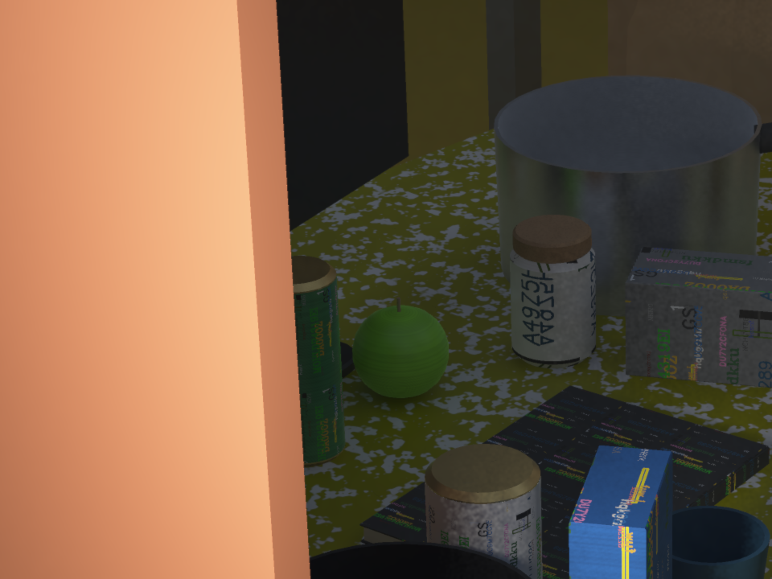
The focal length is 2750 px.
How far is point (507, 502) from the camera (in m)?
1.54
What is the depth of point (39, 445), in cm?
132.0
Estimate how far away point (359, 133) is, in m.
2.05
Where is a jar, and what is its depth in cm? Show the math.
Pixel: (552, 291)
Opposite edges: (552, 215), (552, 367)
Span in pixels = 367 − 215 = 152 px
Real span ≈ 10.8 cm
Distance from the camera = focal length × real span ÷ span in pixels = 2750 × 10.8 ÷ 152 = 195.4 cm
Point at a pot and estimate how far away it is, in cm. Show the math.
Pixel: (632, 141)
Opposite edges: (498, 195), (757, 195)
Span in pixels = 757 − 498 = 259 px
Real span ≈ 19.3 cm
Distance from the camera = focal length × real span ÷ span in pixels = 2750 × 19.3 ÷ 259 = 204.9 cm
